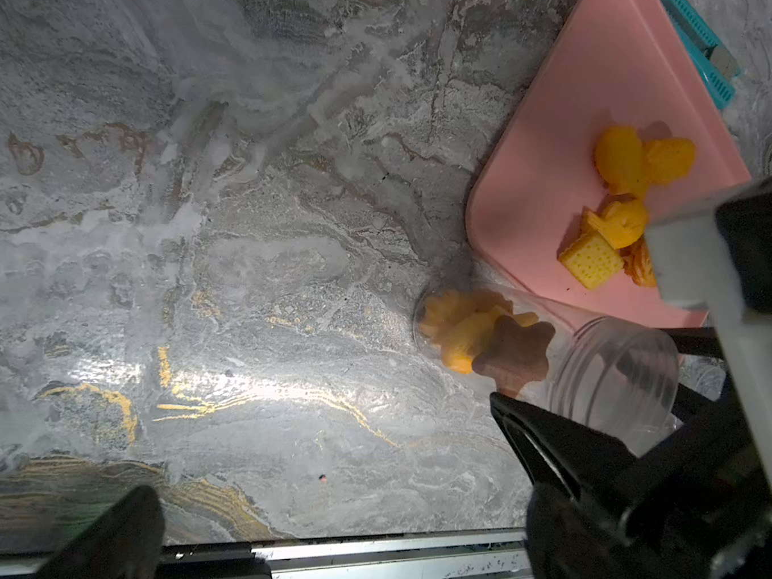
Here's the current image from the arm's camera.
the brown star at [511, 342] offset from gripper (L/R) (cm; use signs: + is right): 9.0
approach-axis distance from the jaw tips to the brown star at [511, 342] (cm): 11.3
Up or down in image to aim the jaws at the pink tray at [618, 71]: up
the pink tray at [618, 71] z-depth (cm): 29.0
the pink tray at [618, 71] lateral side vs the fingertips: right
